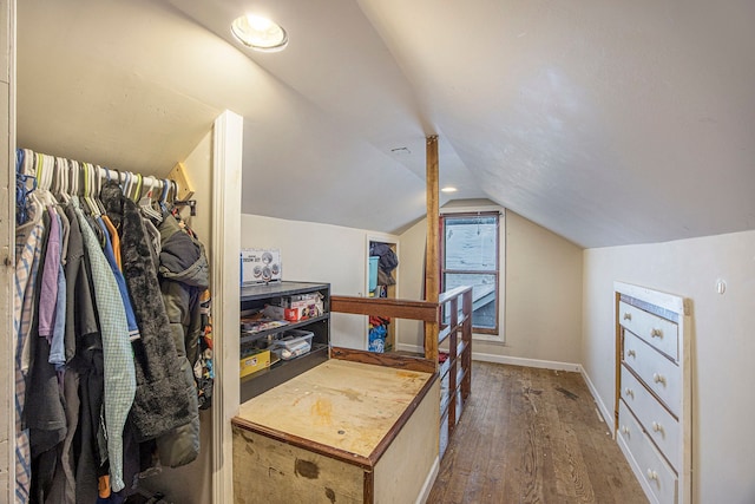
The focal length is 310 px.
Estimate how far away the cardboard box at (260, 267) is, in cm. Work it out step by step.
Edges: (240, 267), (281, 267)
Real span ≈ 25.6 cm
Apparent span = 281 - 240 = 41 px
Distance from the camera = focal length · real span / apparent span = 310 · 25.6 / 41 = 193.6 cm
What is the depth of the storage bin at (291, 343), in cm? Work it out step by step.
Edges: (268, 343), (314, 335)
Real span ≈ 26.2 cm
Apparent span = √((314 - 268)² + (343 - 335)²) = 47 px
Distance from the camera = focal length · real span / apparent span = 310 · 26.2 / 47 = 172.8 cm
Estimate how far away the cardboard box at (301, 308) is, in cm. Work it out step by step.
Edges: (283, 310), (324, 305)
Real span ≈ 22.9 cm
Apparent span = √((324 - 283)² + (310 - 305)²) = 41 px
Distance from the camera = focal length · real span / apparent span = 310 · 22.9 / 41 = 173.1 cm
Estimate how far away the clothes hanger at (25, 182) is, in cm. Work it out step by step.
Edges: (23, 149), (22, 224)
Real span ≈ 20.2 cm
Apparent span = √((23 - 22)² + (224 - 149)²) = 75 px
Distance from the camera = focal length · real span / apparent span = 310 · 20.2 / 75 = 83.5 cm
